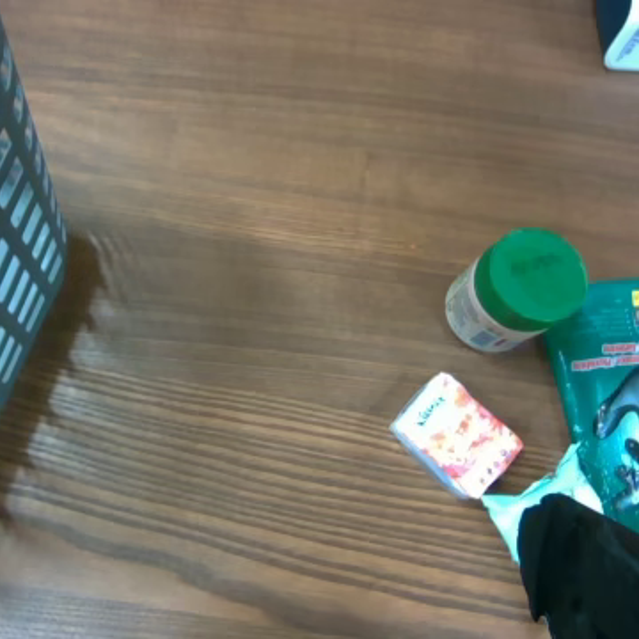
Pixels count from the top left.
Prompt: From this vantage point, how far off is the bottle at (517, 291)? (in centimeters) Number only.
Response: 36.7

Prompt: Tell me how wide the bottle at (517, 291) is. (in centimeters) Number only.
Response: 6.3

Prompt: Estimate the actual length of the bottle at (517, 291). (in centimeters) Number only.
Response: 9.8

